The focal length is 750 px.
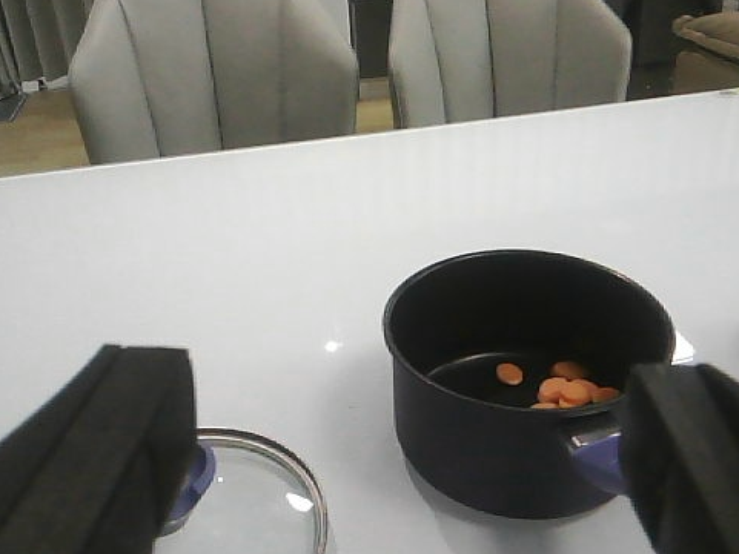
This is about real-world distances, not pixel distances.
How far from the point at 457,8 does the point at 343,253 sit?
0.850 metres

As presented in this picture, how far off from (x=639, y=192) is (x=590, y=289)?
1.133 feet

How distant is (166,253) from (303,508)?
1.143 feet

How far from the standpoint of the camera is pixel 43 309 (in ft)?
2.132

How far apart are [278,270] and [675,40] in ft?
5.209

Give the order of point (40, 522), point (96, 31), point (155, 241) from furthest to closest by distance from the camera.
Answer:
point (96, 31), point (155, 241), point (40, 522)

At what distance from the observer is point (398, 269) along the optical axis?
0.677 metres

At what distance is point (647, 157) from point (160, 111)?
847 millimetres

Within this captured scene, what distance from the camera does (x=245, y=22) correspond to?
4.385 feet

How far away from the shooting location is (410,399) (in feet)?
1.413

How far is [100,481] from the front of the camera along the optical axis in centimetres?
8.3

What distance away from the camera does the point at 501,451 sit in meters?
0.401

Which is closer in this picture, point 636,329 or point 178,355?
point 178,355

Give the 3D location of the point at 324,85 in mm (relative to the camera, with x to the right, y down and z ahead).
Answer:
(-79, -339, 1319)

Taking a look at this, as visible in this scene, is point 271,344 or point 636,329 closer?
point 636,329

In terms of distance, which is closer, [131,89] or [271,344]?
[271,344]

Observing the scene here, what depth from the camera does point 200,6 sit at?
1336 millimetres

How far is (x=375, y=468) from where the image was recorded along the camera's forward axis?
1.555ft

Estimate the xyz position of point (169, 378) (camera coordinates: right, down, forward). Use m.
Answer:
(-0.026, 0.013, 0.101)

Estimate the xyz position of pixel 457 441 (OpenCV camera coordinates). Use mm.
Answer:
(48, 89, 413)

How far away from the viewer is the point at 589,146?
905mm

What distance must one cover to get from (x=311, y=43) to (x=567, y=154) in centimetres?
60.0

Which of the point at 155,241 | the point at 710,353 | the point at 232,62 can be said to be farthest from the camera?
the point at 232,62
